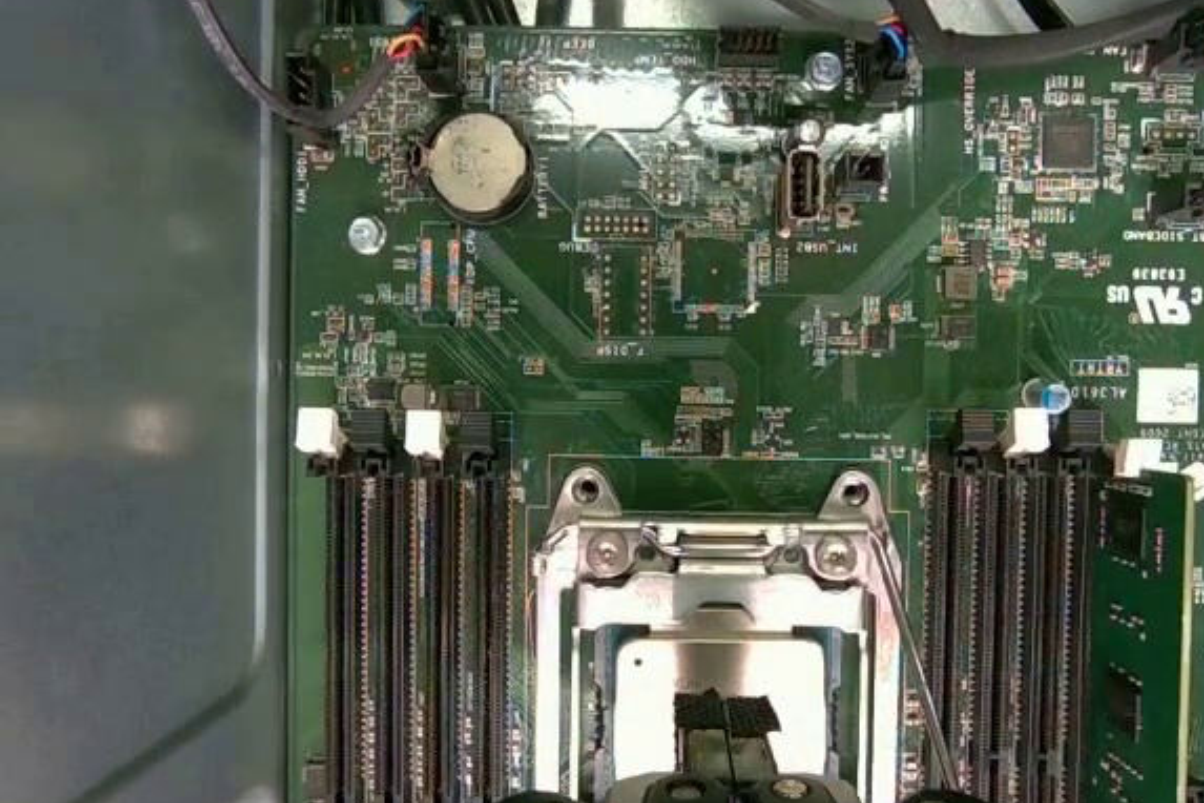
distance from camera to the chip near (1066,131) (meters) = 0.173
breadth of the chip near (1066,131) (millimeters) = 12
